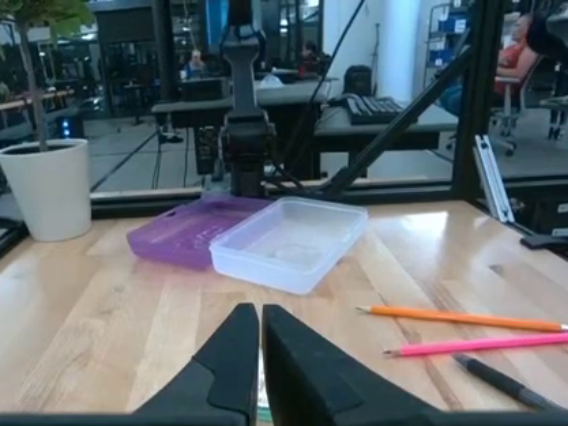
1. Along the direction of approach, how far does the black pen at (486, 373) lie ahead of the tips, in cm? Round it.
about 18 centimetres
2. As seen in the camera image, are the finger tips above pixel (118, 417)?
yes
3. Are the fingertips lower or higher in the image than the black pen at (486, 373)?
higher
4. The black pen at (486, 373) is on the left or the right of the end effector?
right
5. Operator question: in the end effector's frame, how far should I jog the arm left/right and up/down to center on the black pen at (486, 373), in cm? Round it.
right by 19 centimetres and down by 15 centimetres
